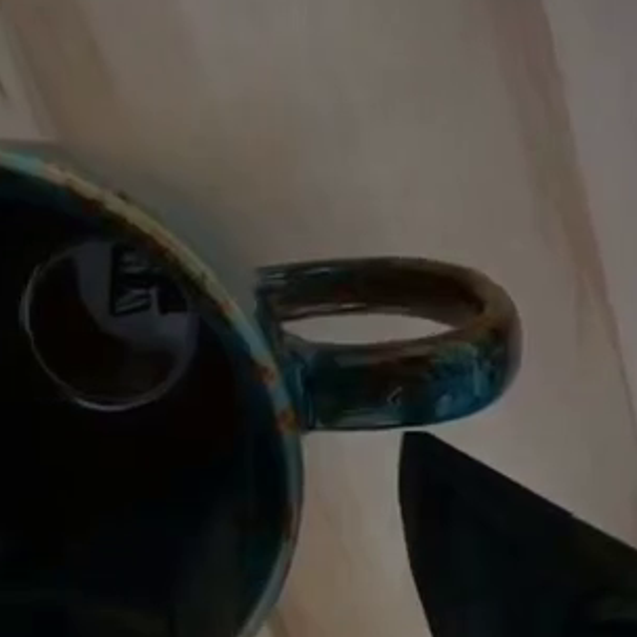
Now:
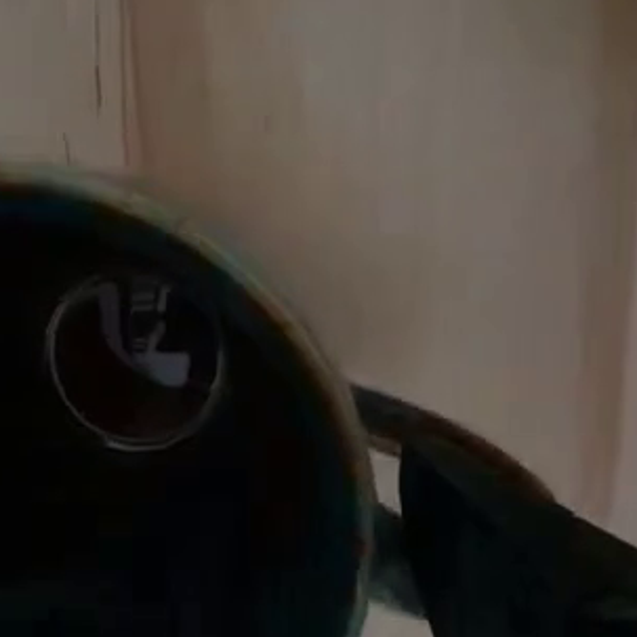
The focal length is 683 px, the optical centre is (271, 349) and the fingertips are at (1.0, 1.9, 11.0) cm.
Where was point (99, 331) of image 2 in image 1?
[77, 295]
